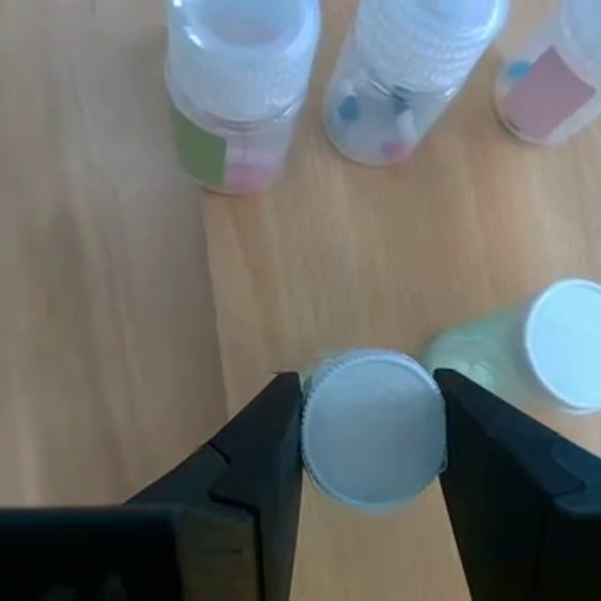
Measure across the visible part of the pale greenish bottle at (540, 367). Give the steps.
Actual size ≈ 2.2 cm
Endpoints: (515, 309), (558, 409)
Apparent size = √((558 − 515)² + (409 − 309)²) = 109 px
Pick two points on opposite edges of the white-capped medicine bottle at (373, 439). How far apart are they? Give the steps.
Actual size ≈ 2.6 cm
Endpoints: (373, 349), (373, 506)
Apparent size = 506 − 349 = 157 px
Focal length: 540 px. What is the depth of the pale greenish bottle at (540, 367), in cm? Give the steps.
Depth = focal length × actual size / apparent size = 540 × 2.2 / 109 = 10.9 cm
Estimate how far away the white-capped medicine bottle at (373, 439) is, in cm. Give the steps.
Depth = focal length × actual size / apparent size = 540 × 2.6 / 157 = 8.9 cm
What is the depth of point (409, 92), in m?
0.14
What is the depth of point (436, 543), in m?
0.16
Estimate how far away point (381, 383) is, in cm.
9.2
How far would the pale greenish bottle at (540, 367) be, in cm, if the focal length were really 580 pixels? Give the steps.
Depth = focal length × actual size / apparent size = 580 × 2.2 / 109 = 11.7 cm
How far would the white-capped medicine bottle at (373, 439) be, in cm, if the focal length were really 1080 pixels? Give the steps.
Depth = focal length × actual size / apparent size = 1080 × 2.6 / 157 = 17.9 cm
